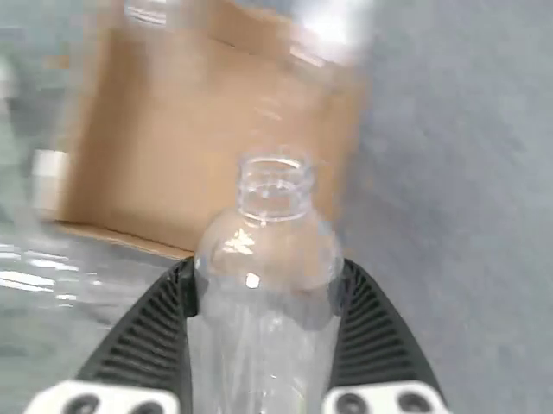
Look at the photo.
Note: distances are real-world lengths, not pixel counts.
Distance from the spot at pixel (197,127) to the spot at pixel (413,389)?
24.4 centimeters

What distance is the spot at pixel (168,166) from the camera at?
28.5 centimeters

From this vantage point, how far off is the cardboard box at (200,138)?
28.8 centimeters

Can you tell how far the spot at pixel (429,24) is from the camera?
32.5 centimeters

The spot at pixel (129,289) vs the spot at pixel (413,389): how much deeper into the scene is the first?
19.2 centimeters

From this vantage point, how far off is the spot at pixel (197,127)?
28.8 centimeters

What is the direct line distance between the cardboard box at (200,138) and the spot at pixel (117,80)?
6.9 centimeters

